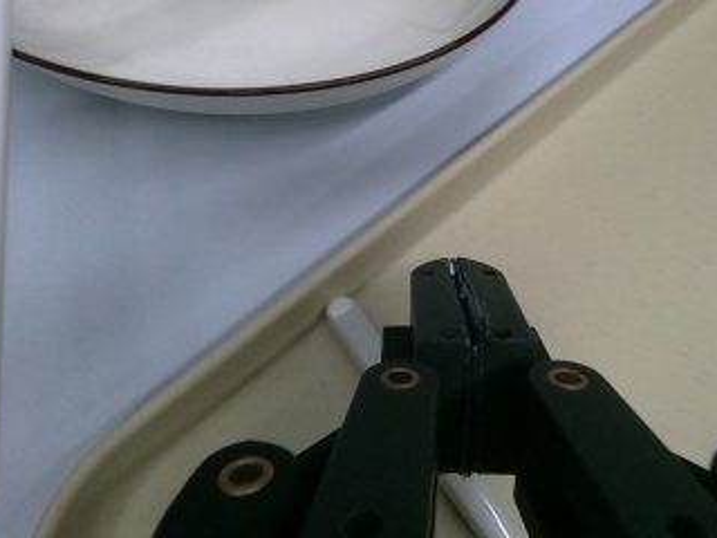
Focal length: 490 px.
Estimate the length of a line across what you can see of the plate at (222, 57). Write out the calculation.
Physical size ≈ 9.3 cm
Opposite edges: (19, 57), (451, 57)
Apparent size = 451 - 19 = 432 px
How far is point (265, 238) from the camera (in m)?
0.129
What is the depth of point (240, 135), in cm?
13.9
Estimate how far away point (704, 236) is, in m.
0.143
